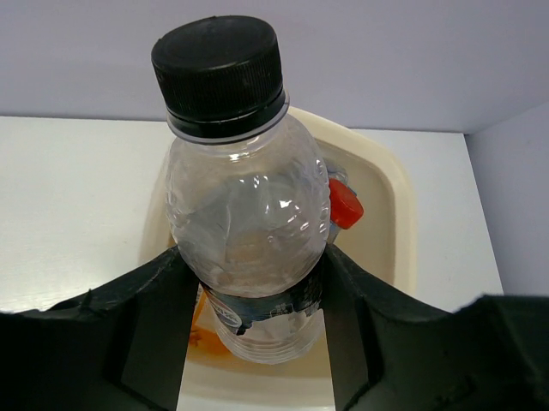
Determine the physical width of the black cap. Roughly 1.2 inches
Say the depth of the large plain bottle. Roughly 3.7 inches
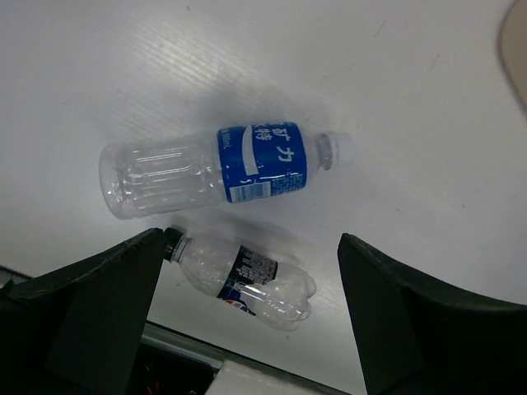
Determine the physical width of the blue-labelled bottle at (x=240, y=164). Roughly 2.3 inches
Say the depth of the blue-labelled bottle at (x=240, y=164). Roughly 9.8 inches
